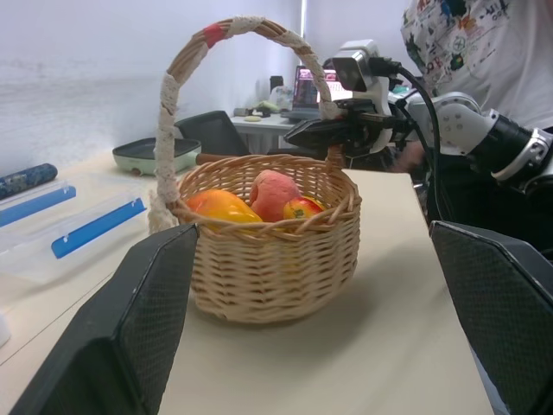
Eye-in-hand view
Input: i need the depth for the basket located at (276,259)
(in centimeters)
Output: It's about 26.7 centimeters away.
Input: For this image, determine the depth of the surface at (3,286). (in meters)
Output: Roughly 0.370 meters.
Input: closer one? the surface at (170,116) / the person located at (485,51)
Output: The surface at (170,116) is closest.
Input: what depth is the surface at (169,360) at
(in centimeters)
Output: Looks like 7.5 centimeters.
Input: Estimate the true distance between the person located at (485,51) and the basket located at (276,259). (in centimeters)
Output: ~80.9 centimeters
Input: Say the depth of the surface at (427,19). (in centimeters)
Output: Roughly 85.6 centimeters.
